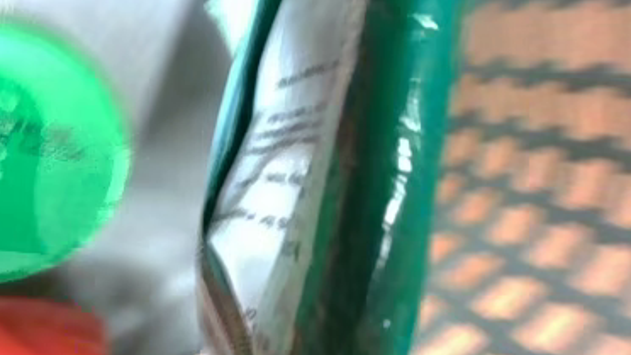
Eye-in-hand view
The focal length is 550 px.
Operator: What's the camera's distance to the spot at pixel column 63, row 216, in mm?
Robot: 137 millimetres or so.
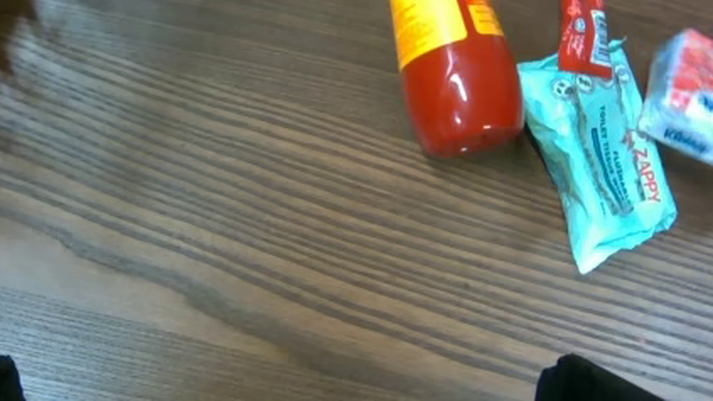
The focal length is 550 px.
Operator: What's the camera's distance to the spot at pixel column 632, row 300, in mm?
Robot: 360 millimetres or so.
